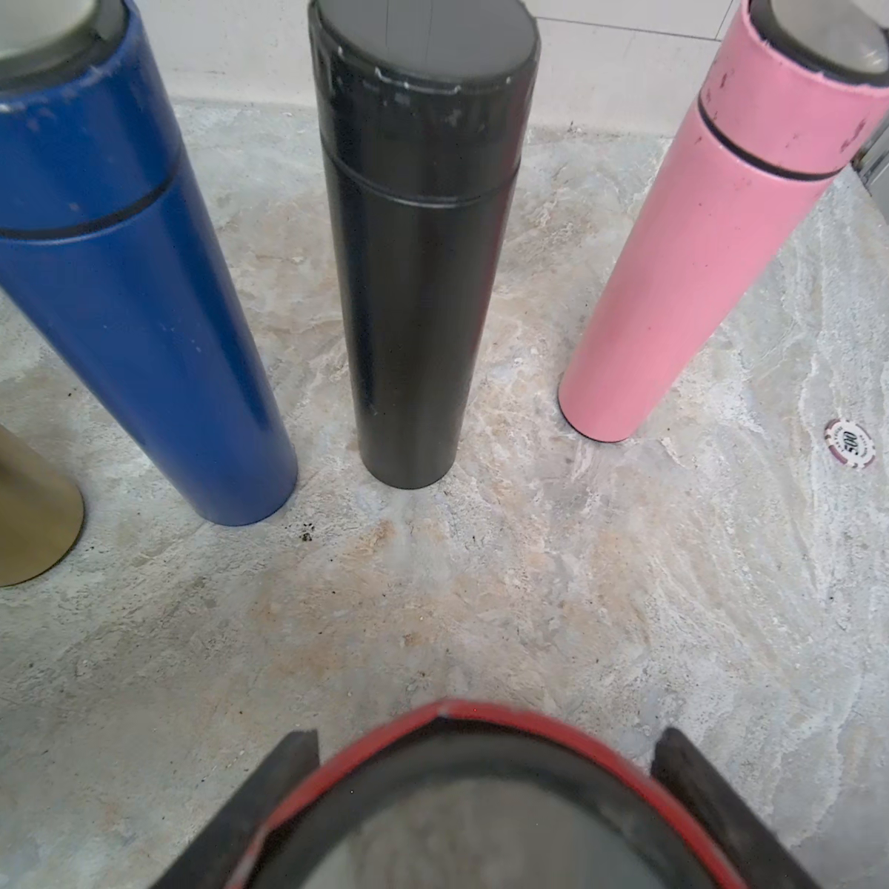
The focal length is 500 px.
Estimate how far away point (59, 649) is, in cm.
25.0
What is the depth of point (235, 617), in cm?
26.7
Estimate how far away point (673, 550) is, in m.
0.323
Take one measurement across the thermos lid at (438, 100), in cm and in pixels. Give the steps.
True size ≈ 5.6 cm
Opposite edges: (318, 100), (529, 100)
Size in pixels = 529 - 318 = 211 px
